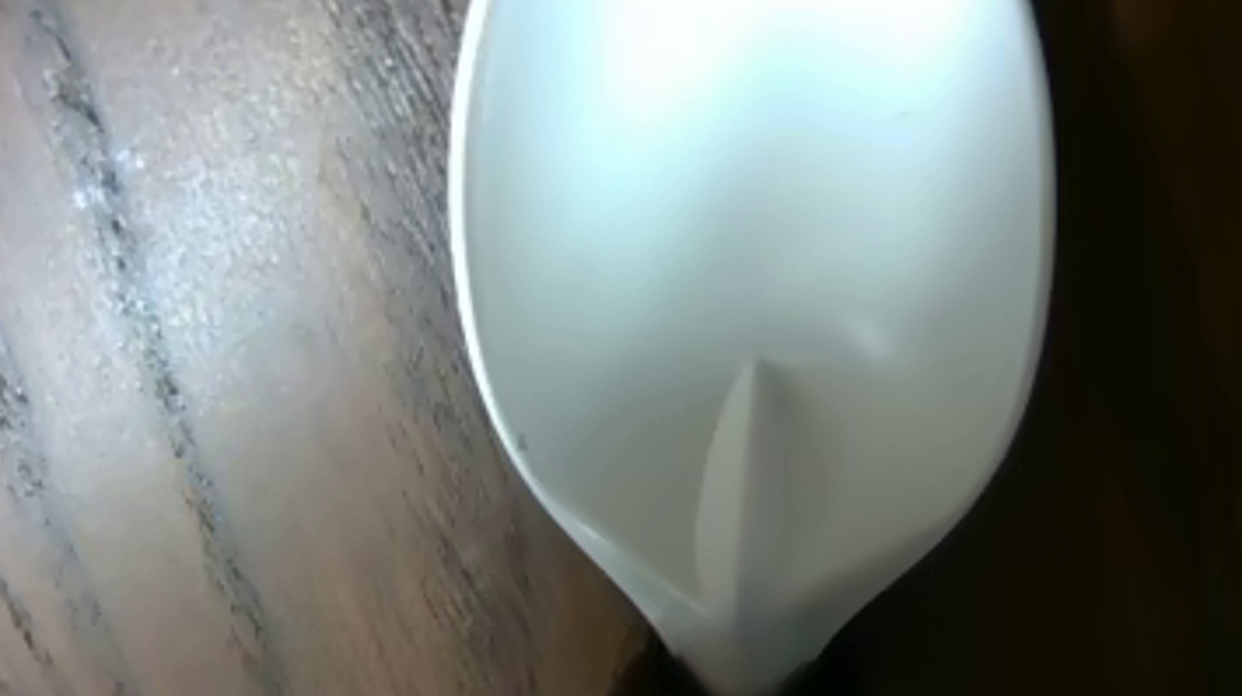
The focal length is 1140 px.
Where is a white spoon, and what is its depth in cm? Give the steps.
Location: (753, 117)
Endpoints: (453, 195), (1051, 195)
Size in the image = 1051 − 453 = 598 px
Physical size ≈ 4.0 cm
Distance = focal length × physical size / size in the image = 1140 × 4.0 / 598 = 7.6 cm
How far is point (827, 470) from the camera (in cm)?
8.2
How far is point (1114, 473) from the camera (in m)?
0.090
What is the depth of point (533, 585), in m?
0.093
